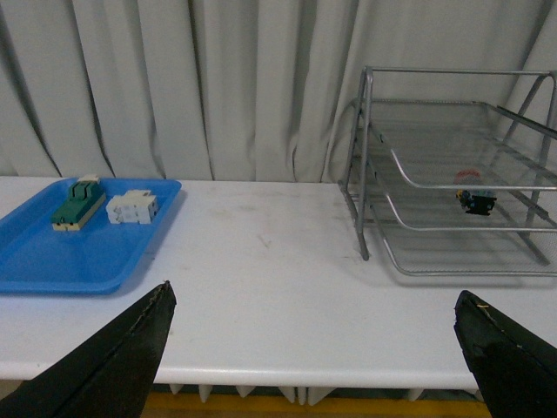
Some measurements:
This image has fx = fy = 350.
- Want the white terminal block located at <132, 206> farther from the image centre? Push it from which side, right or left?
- Right
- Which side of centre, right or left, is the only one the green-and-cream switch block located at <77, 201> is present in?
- Left
